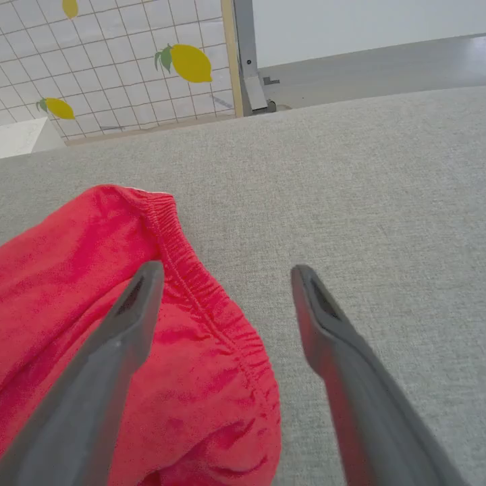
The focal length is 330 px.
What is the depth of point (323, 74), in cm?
93.9
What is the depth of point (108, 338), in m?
0.08
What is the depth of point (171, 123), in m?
0.84
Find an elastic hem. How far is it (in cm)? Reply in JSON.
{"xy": [219, 311], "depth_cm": 16.9}
